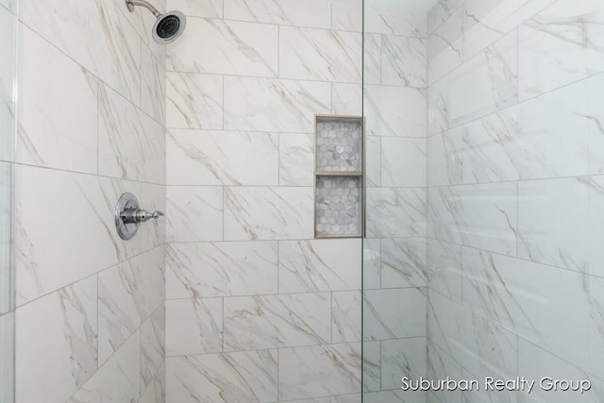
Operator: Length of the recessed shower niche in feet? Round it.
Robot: 2ft
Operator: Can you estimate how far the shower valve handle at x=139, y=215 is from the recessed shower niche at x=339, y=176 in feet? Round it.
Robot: 3ft
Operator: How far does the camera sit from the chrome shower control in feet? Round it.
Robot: 4ft
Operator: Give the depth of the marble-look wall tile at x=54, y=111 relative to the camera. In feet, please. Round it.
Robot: 3ft
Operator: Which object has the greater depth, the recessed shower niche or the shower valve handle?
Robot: the recessed shower niche
